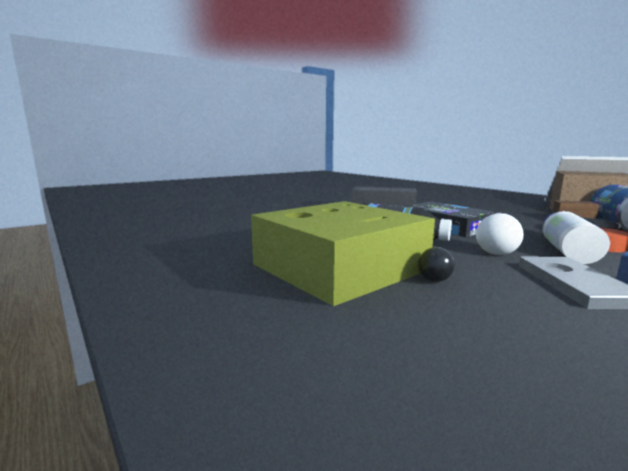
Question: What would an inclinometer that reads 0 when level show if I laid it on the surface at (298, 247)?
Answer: 90°

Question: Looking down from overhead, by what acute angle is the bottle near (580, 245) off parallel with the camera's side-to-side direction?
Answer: 72°

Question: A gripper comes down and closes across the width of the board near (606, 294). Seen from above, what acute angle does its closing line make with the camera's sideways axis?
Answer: 0°

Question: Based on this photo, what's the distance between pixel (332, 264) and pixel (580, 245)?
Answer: 35 cm

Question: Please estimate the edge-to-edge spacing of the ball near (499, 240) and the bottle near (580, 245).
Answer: 5 cm

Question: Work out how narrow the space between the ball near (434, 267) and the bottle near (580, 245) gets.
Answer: 18 cm

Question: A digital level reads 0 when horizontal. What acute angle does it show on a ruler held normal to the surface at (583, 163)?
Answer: 47°

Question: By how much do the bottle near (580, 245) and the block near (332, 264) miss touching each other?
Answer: 19 cm

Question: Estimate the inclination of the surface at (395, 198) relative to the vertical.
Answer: 0°

